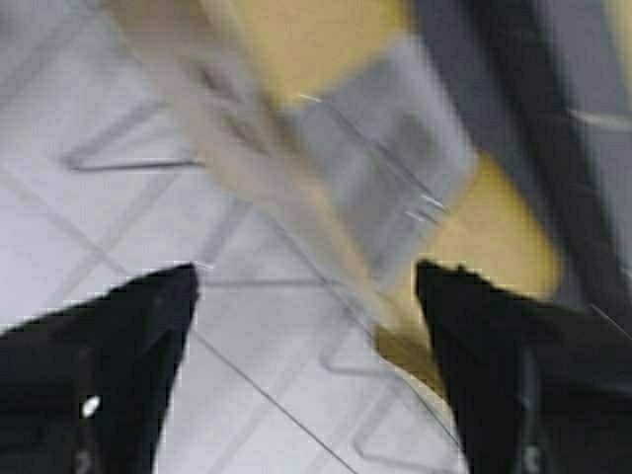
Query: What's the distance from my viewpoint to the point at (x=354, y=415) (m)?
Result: Measured from the camera, the point at (x=354, y=415) is 1.53 m away.
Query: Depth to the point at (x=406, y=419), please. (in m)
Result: The distance from the camera to the point at (x=406, y=419) is 1.66 m.
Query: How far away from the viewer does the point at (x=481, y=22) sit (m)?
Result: In camera coordinates, the point at (x=481, y=22) has a depth of 1.51 m.
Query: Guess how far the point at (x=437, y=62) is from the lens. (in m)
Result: Looking through the camera, the point at (x=437, y=62) is about 1.46 m away.
